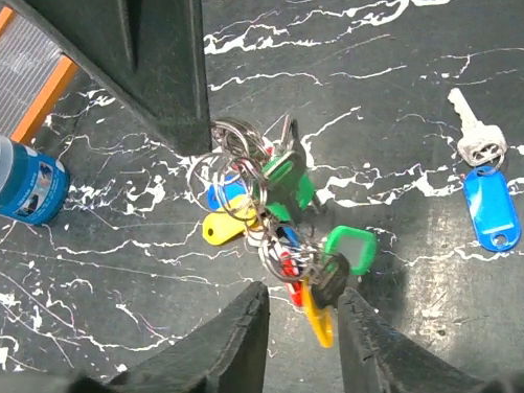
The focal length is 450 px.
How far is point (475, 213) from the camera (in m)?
0.24
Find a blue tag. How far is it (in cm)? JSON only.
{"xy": [487, 197], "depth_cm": 24.2}
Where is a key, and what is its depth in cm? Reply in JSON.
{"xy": [331, 274], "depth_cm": 18.8}
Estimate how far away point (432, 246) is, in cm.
25.2
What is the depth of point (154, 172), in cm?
36.3
